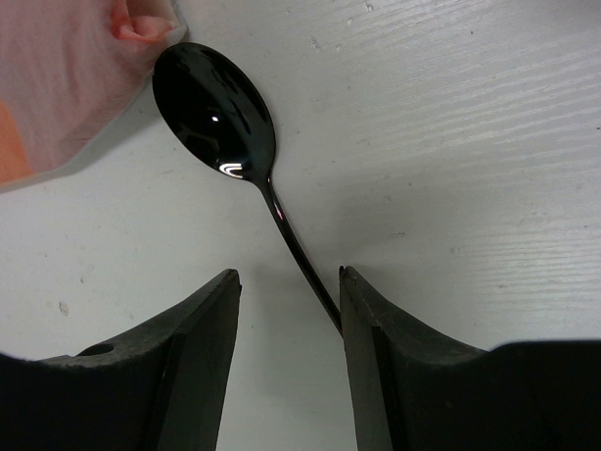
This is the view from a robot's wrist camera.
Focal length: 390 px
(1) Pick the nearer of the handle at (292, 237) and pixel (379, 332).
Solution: Pixel (379, 332).
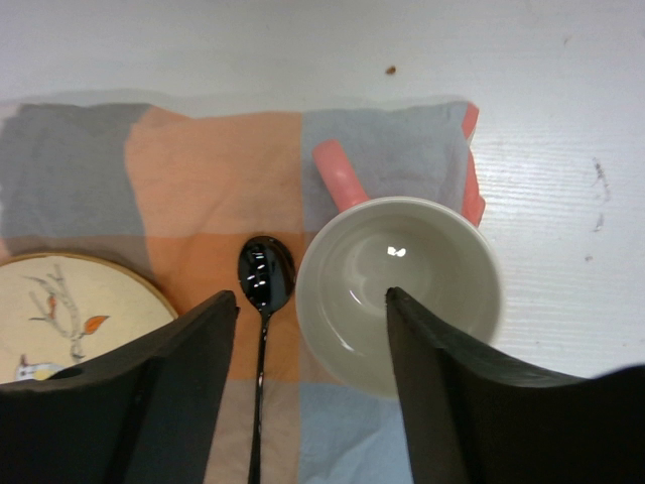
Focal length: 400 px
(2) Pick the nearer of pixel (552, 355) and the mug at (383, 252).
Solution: The mug at (383, 252).
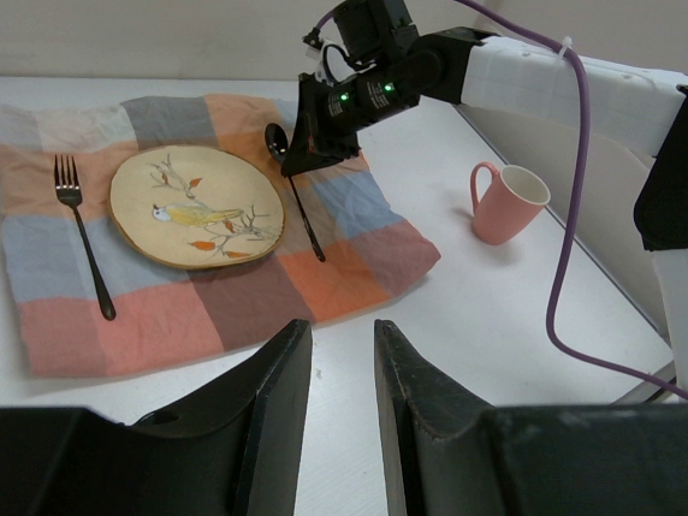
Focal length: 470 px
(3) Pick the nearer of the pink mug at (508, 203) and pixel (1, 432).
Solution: Pixel (1, 432).
